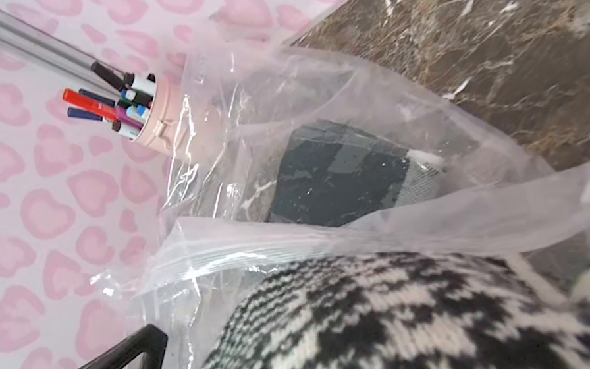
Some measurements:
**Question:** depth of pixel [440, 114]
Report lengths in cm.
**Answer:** 36.8

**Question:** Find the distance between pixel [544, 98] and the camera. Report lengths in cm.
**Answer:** 30.3

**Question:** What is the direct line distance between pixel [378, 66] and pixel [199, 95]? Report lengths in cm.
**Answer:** 28.0

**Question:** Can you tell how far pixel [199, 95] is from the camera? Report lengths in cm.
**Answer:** 63.5

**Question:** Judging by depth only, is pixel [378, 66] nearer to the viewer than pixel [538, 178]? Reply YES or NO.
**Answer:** NO.

